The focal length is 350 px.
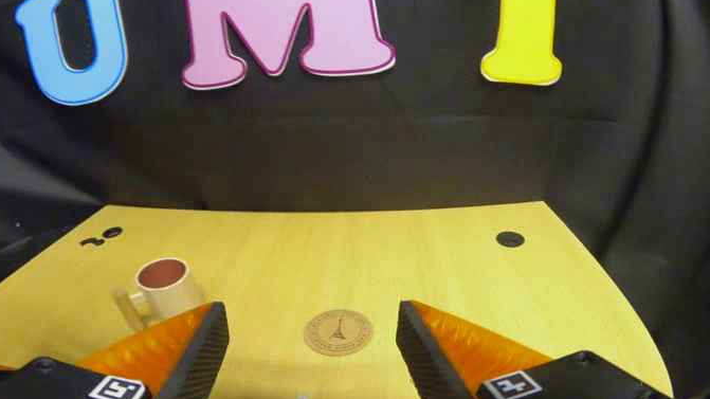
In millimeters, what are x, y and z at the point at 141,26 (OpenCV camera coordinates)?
(-357, -330, 426)

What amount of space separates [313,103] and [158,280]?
40.0 centimetres

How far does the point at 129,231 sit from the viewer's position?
654mm

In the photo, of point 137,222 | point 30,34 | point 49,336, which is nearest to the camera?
point 49,336

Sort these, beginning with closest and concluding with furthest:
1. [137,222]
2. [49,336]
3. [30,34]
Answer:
[49,336] → [30,34] → [137,222]

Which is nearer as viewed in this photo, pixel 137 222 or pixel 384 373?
pixel 384 373

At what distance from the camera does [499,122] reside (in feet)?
1.848

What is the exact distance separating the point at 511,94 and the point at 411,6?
0.242 m

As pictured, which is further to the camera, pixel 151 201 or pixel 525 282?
pixel 151 201

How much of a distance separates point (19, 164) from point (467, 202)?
1.128m

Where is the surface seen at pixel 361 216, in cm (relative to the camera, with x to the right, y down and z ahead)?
(1.4, 3.9, 69.2)

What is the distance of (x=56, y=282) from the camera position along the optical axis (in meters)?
0.455

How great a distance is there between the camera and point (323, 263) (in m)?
0.560

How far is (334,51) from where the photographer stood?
1.597 ft

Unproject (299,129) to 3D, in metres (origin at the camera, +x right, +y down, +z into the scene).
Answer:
(-0.095, -0.138, 0.577)

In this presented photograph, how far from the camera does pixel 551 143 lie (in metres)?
0.585

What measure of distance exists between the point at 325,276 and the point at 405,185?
0.256m

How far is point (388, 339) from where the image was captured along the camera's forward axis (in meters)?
0.398

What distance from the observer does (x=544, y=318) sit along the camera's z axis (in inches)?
15.42

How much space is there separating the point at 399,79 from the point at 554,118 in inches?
12.43

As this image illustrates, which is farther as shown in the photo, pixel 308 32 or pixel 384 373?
pixel 308 32

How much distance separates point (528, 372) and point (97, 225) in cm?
89.8

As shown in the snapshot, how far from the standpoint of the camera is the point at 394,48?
19.18 inches
